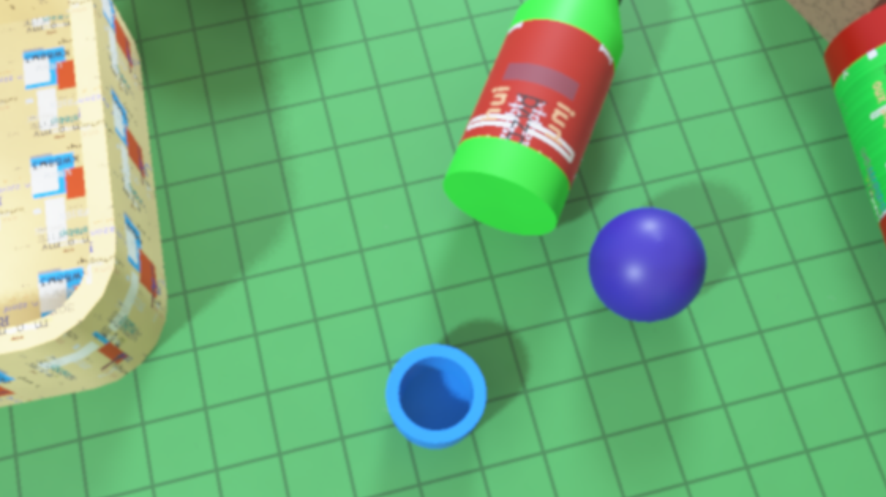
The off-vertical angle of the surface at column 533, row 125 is 84°.
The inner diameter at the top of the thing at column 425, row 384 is 27mm.
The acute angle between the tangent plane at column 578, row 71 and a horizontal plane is 28°.
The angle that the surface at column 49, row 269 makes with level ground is 0°.
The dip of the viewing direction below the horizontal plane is 69°.
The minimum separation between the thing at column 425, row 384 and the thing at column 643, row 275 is 53mm.
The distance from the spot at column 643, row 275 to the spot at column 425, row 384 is 90mm.
